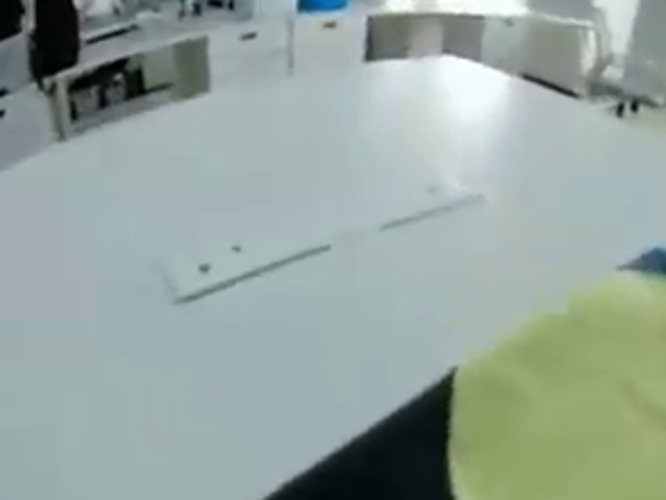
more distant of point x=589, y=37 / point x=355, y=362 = point x=589, y=37
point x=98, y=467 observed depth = 9.3 inches
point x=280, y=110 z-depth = 28.3 inches
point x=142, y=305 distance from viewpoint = 13.8 inches
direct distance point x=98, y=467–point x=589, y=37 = 137.3 inches
